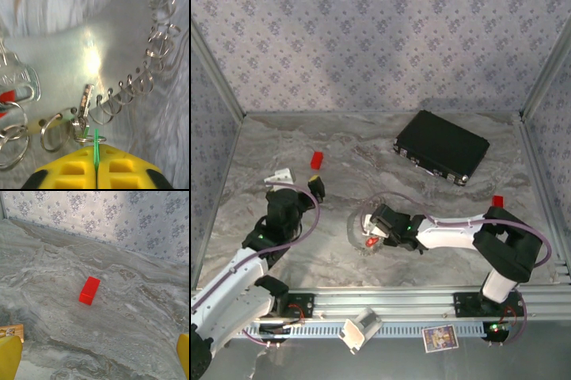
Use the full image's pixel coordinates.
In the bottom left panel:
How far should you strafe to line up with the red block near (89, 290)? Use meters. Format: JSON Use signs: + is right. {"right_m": -0.019}
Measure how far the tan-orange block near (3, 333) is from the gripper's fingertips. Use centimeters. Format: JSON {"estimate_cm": 22.7}
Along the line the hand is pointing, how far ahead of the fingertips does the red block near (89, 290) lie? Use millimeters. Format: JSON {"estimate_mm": 233}
